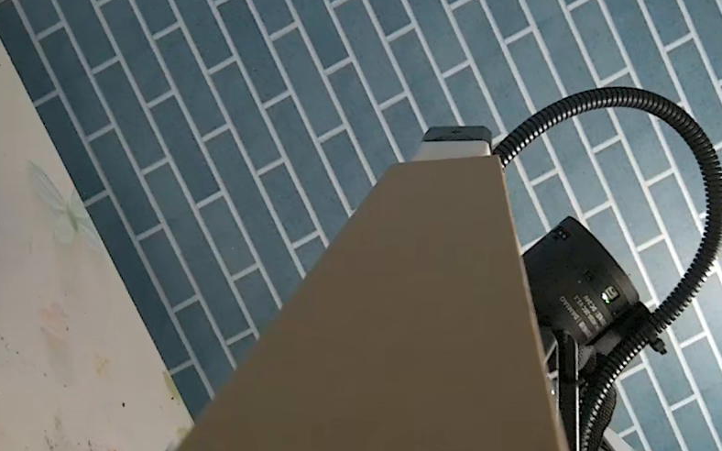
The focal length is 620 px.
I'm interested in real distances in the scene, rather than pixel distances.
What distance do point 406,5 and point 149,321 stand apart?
470 millimetres

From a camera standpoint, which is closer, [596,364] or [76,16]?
[596,364]

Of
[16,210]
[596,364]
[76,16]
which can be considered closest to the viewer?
[596,364]

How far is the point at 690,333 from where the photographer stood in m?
0.766

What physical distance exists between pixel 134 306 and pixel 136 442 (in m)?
0.153

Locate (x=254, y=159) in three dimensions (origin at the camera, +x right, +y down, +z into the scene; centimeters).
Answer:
(-13.0, -7.5, 73.7)

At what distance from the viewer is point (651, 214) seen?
0.748 m

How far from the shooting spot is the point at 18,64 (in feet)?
2.361

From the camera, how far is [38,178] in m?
0.605

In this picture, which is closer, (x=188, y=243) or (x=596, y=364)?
(x=596, y=364)

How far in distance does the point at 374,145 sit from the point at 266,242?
17.0cm

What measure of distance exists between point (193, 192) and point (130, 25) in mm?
199

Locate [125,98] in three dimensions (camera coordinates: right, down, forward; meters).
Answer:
(-0.281, -0.142, 0.726)

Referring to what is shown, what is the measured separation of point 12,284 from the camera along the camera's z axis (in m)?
0.498

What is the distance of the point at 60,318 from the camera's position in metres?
0.541

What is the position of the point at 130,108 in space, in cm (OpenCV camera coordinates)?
(-27.6, -13.1, 72.8)

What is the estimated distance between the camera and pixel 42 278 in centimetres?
53.9

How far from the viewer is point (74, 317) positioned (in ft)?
1.854

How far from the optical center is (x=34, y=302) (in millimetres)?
515

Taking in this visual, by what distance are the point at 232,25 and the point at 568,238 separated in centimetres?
51.1

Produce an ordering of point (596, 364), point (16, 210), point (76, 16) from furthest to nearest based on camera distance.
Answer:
point (76, 16)
point (16, 210)
point (596, 364)

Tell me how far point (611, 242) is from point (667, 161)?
4.43 inches
